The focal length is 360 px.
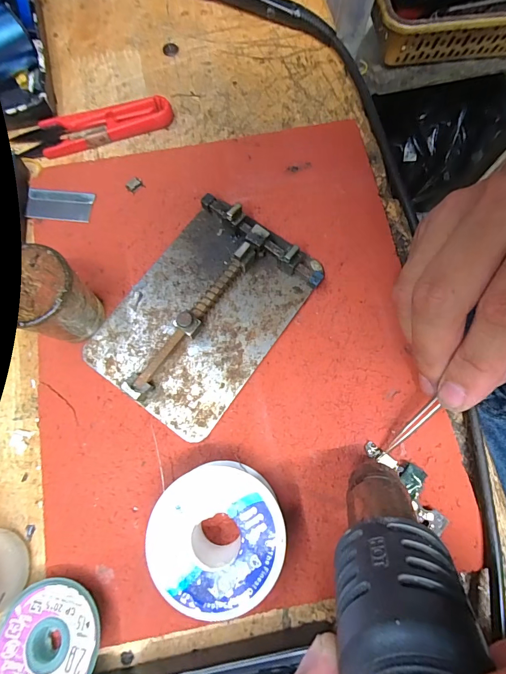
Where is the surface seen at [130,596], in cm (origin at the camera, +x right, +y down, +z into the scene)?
(-5.5, 11.7, 16.1)

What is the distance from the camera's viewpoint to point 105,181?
0.704 ft

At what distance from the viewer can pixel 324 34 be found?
24.2 centimetres

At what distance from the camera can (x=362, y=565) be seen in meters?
0.102

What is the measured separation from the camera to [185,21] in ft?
0.827

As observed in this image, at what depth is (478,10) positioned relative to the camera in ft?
1.306

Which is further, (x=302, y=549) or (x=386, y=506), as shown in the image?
(x=302, y=549)

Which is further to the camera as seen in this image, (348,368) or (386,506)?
(348,368)

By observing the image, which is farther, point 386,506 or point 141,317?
point 141,317

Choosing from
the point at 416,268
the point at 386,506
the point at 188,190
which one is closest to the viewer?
the point at 386,506

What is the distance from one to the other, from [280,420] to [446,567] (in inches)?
3.67

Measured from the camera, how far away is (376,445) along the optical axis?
0.581ft

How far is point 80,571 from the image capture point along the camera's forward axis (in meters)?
0.162

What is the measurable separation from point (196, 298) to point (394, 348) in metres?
0.109

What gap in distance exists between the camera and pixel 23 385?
0.189m

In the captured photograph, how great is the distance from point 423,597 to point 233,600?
7.9 centimetres

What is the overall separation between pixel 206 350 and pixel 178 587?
103 millimetres

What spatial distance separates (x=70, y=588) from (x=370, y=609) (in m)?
0.131

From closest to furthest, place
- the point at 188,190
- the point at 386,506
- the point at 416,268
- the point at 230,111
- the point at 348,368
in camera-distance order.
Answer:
1. the point at 386,506
2. the point at 416,268
3. the point at 348,368
4. the point at 188,190
5. the point at 230,111

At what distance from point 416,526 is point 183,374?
0.393 feet

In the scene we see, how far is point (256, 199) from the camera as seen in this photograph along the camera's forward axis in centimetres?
21.1

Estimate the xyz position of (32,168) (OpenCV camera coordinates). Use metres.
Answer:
(-0.139, -0.106, 0.223)

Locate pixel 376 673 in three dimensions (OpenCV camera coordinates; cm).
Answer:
(2.7, 7.3, 7.7)
